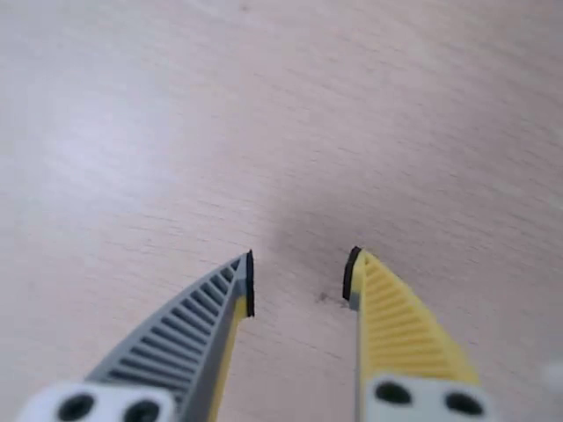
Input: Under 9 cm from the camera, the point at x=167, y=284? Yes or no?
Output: no
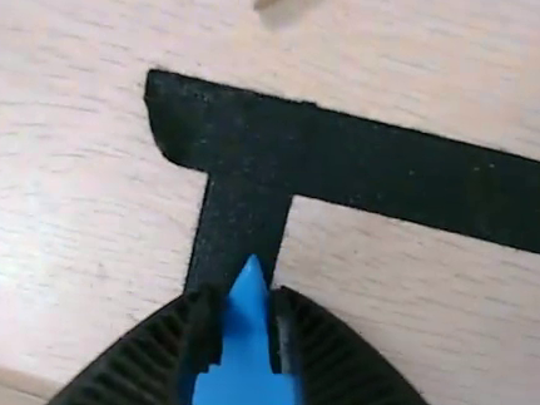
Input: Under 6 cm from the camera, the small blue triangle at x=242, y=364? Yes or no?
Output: no
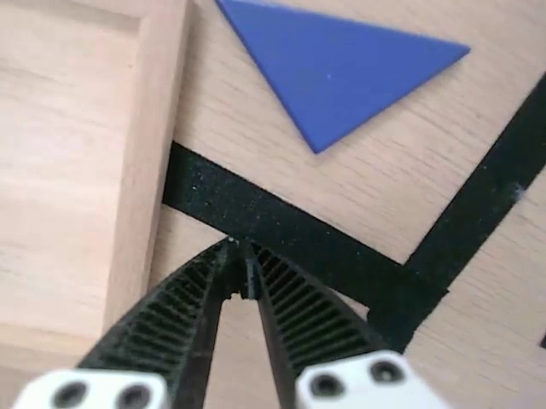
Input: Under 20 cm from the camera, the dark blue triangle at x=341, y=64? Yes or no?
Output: yes
